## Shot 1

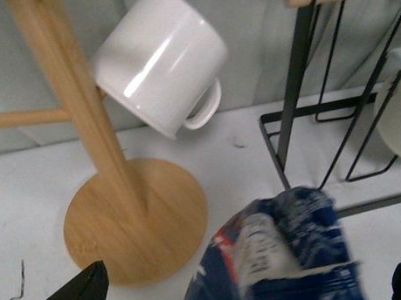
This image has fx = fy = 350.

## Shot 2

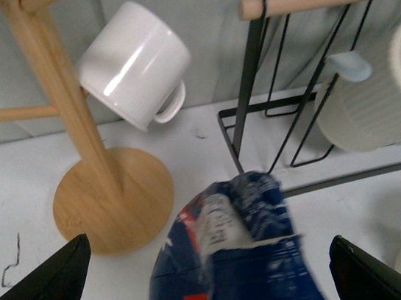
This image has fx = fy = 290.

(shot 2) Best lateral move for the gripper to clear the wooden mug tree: right.
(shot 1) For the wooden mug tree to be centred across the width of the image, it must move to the right.
